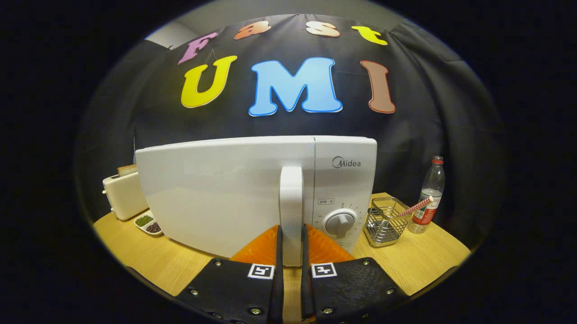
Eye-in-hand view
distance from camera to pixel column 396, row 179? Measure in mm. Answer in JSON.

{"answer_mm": 529}

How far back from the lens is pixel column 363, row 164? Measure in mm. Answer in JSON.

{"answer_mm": 140}

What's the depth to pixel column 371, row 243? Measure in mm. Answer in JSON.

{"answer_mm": 240}

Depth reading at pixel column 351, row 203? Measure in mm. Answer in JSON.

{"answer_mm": 152}

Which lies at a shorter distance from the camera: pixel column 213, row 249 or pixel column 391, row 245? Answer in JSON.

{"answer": "pixel column 213, row 249"}

